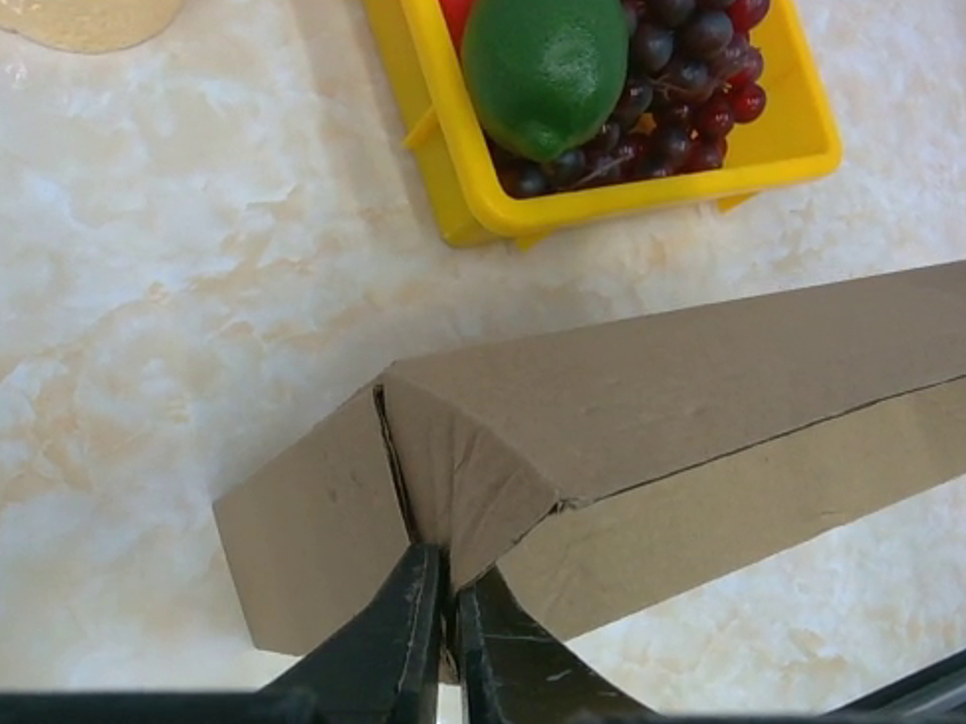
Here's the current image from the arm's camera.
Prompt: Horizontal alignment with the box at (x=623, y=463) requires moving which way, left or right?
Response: right

